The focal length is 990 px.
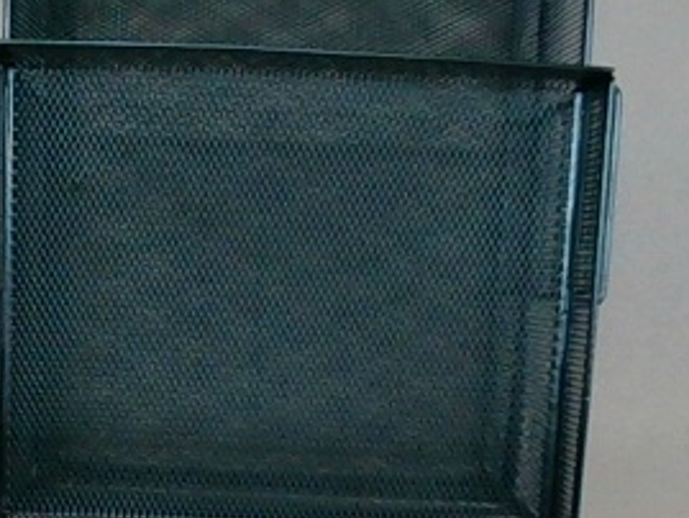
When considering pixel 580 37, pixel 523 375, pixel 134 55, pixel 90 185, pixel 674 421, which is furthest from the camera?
pixel 674 421

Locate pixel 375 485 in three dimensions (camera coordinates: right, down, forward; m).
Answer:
(0.017, 0.127, 0.552)

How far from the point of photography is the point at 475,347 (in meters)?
0.558

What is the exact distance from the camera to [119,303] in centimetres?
53.8

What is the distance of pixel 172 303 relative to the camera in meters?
0.541

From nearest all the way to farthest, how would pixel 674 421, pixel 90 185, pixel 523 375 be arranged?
1. pixel 523 375
2. pixel 90 185
3. pixel 674 421

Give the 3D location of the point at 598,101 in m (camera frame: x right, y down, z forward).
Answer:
(0.100, -0.062, 0.421)

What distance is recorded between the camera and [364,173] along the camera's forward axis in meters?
0.553

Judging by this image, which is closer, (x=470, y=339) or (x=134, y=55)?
(x=134, y=55)

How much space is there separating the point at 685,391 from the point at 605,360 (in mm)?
49

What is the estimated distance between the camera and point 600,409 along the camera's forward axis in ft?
1.865

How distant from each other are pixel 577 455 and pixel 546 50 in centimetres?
19.5

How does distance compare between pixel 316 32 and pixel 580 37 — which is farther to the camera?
pixel 316 32

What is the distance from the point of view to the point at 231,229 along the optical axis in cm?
54.5

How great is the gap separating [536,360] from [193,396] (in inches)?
7.41

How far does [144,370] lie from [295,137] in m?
0.152

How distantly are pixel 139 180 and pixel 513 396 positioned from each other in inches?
9.00

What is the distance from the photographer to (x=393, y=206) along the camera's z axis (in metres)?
0.555

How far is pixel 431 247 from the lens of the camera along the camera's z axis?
21.92 inches

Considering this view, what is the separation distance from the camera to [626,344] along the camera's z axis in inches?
22.47

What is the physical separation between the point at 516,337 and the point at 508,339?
0.020 meters

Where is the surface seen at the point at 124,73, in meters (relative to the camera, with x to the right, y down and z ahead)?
(-0.091, -0.076, 0.409)

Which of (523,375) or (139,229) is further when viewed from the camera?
(139,229)
